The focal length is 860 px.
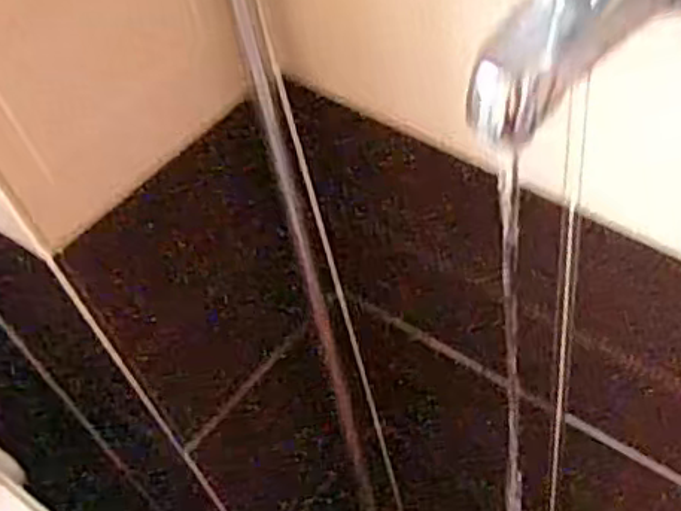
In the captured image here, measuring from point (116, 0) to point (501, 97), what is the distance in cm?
37.5

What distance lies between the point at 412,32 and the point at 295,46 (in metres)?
0.094

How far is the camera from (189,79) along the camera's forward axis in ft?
2.240

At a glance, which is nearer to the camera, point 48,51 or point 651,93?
point 651,93

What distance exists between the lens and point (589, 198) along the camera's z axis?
1.924ft

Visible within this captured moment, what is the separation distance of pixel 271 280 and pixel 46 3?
0.489 meters

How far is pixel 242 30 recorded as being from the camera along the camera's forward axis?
0.676 metres

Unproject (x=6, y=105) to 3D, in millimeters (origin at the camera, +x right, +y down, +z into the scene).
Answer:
(-202, -91, 589)

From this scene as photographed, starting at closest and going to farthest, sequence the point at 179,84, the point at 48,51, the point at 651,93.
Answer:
the point at 651,93, the point at 48,51, the point at 179,84

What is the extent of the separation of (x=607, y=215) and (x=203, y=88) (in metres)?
0.320

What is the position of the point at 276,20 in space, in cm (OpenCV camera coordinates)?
(-4.6, -18.2, 71.0)

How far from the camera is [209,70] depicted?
2.260 feet

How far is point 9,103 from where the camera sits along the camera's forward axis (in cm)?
59.0

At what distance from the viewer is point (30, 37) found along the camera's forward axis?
588 mm

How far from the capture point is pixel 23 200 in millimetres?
618

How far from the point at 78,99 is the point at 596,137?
349mm

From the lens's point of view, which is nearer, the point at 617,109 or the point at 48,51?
the point at 617,109

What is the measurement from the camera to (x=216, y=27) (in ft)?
2.222

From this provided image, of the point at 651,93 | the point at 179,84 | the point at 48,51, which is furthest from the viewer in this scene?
the point at 179,84

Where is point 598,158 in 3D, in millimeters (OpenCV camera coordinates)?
(173, -65, 563)

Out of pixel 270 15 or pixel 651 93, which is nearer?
pixel 651 93

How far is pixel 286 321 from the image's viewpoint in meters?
1.039

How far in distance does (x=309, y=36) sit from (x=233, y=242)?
34.4cm
